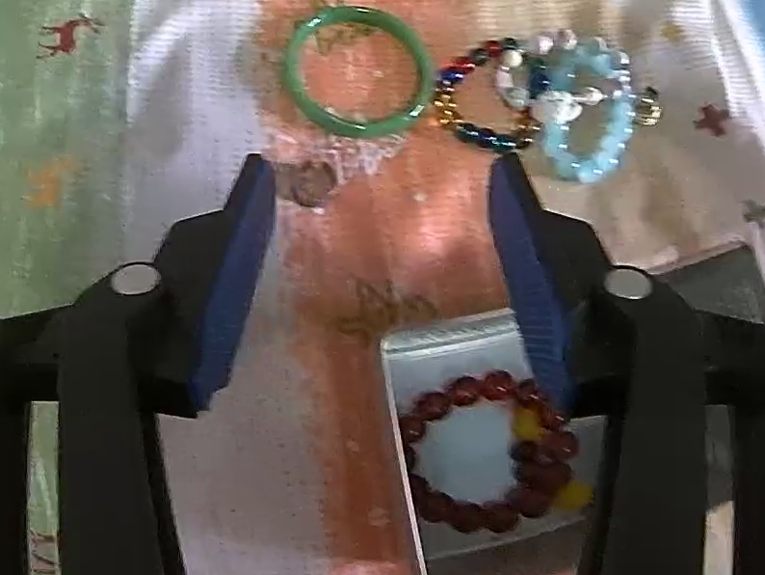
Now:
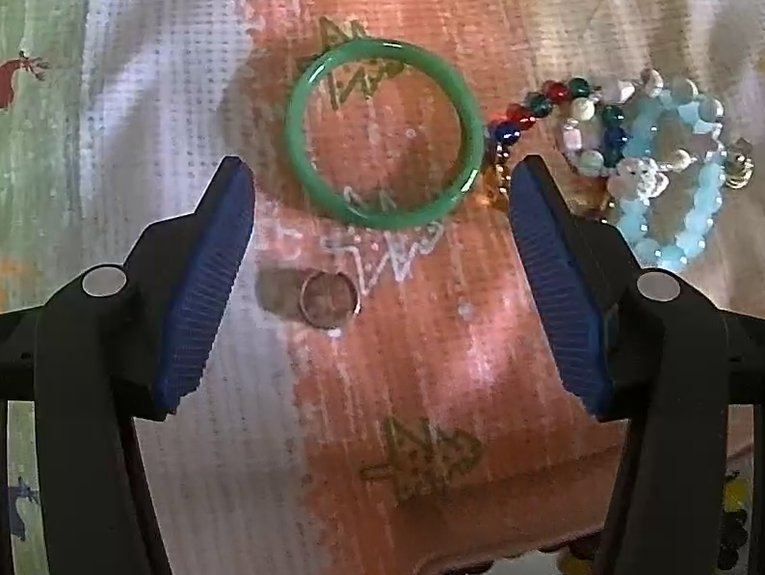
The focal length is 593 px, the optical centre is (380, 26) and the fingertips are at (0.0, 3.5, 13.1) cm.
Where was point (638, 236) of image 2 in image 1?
[559, 153]
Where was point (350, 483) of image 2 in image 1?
[328, 334]
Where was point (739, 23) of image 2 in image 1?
[648, 2]
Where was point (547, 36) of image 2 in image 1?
[485, 9]
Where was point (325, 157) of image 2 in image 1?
[314, 86]
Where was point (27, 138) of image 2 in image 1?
[84, 73]
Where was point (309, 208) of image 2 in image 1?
[301, 122]
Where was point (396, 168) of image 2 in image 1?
[367, 96]
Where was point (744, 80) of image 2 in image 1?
[651, 44]
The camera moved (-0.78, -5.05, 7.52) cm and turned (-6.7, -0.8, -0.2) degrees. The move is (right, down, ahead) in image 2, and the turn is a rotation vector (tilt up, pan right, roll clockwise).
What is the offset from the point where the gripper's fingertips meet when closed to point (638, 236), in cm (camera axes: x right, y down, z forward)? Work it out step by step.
Same point in image 1: (559, 153)
Lens distortion: too large to triangulate
Depth ≈ 19.9 cm
Right of the camera ≈ 9.8 cm
Down from the camera ≈ 8.0 cm
From the fingertips = (right, down, depth) - fingertips = (9.8, 8.0, 19.9) - (0.0, 3.5, 13.1) = (9.8, 4.5, 6.8) cm
Between the fingers? no
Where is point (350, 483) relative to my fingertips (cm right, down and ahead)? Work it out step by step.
Same point in image 1: (328, 334)
Lens distortion: too large to triangulate
Depth ≈ 14.8 cm
Right of the camera ≈ -1.0 cm
Down from the camera ≈ 14.6 cm
From the fingertips = (right, down, depth) - fingertips = (-1.0, 14.6, 14.8) - (0.0, 3.5, 13.1) = (-1.0, 11.1, 1.7) cm
Between the fingers? no
